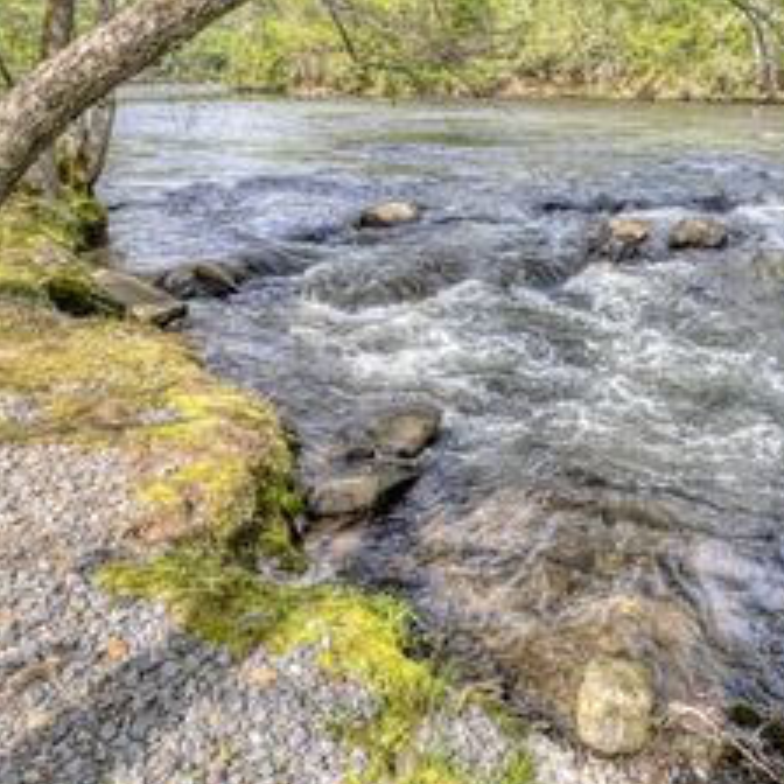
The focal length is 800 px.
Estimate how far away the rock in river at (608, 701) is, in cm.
284.8
